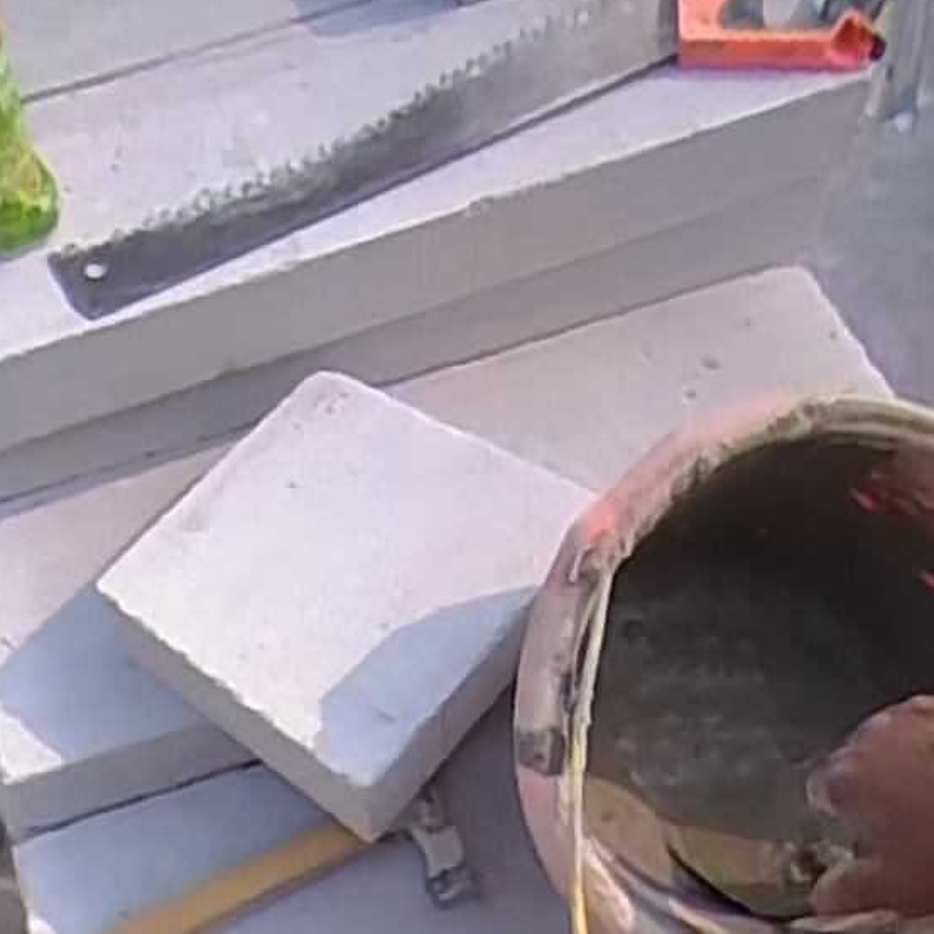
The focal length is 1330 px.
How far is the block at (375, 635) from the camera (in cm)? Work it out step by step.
Edge pixels: (481, 436), (229, 735)
Physical size ≈ 21.9 cm
Size in the image = sqrt((481 - 229)^2 + (735 - 436)^2) = 391 px
Depth = focal length * physical size / size in the image = 1330 * 21.9 / 391 = 74.5 cm
